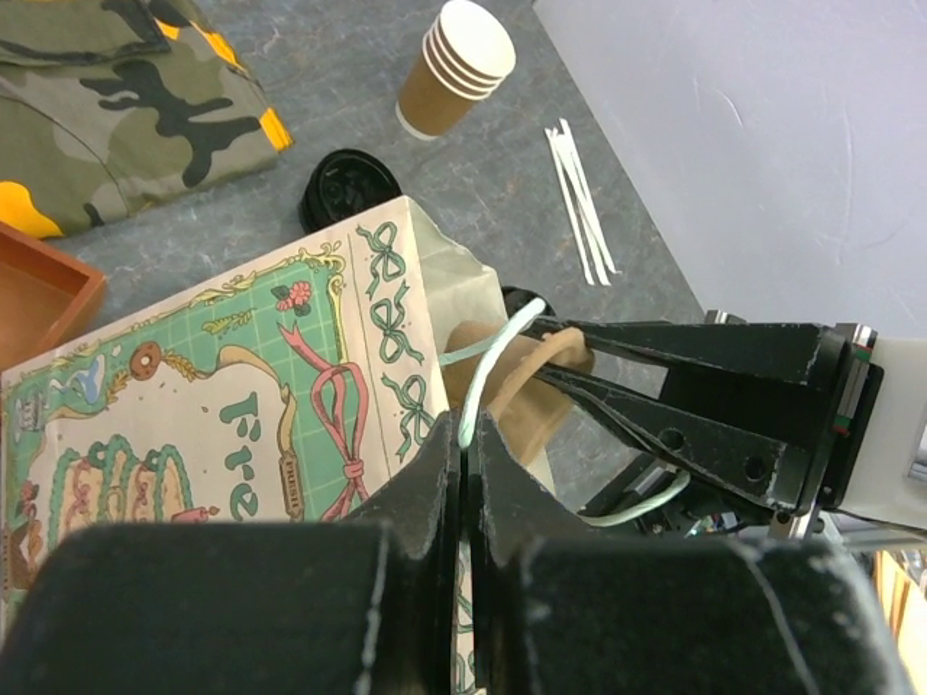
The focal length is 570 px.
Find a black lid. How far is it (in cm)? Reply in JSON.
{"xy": [352, 181], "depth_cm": 52.4}
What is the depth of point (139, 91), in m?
0.44
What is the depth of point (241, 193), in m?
0.51
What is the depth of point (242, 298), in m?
0.26
